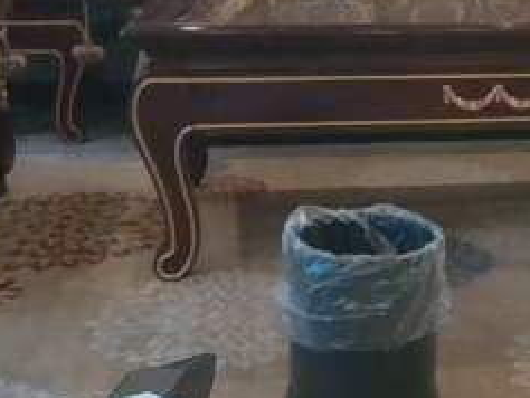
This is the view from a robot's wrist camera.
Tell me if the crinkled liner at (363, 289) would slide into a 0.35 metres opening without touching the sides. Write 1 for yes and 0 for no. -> 1
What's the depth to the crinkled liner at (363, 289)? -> around 1.171 metres
